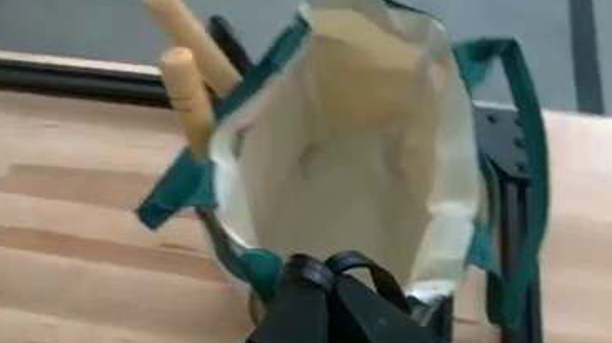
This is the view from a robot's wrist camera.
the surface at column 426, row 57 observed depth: 326 mm
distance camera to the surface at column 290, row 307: 85 mm
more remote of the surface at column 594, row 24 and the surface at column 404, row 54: The surface at column 594, row 24
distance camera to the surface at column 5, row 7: 1758 mm
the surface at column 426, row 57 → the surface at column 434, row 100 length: 27 mm
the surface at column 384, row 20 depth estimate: 322 mm
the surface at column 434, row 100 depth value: 322 mm
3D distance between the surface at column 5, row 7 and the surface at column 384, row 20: 1827 mm
